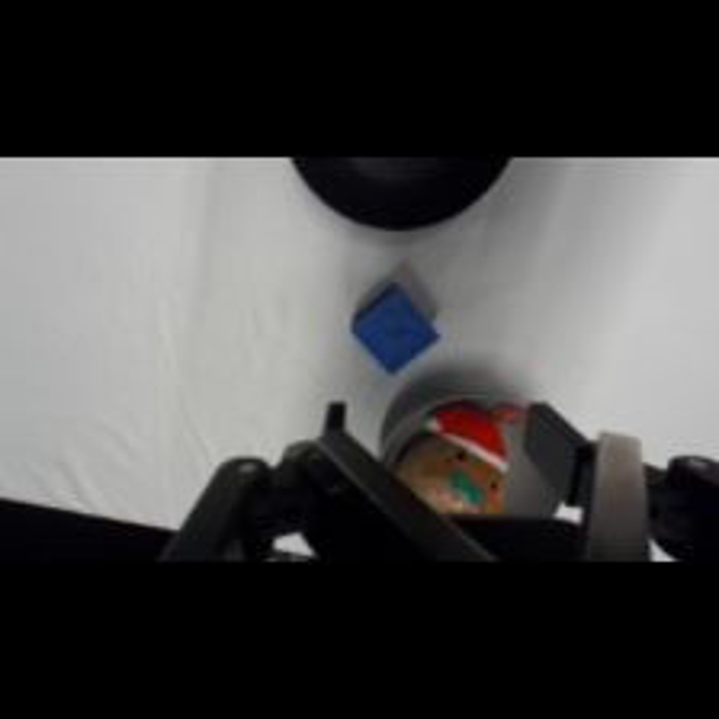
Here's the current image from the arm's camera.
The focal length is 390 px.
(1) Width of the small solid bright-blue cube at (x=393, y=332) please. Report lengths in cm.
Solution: 5.1 cm
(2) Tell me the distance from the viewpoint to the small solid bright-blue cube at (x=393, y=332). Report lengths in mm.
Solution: 328 mm
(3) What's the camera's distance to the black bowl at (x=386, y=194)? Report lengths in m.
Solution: 0.332 m
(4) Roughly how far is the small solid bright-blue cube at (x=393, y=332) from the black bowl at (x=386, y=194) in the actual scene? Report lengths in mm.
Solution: 119 mm
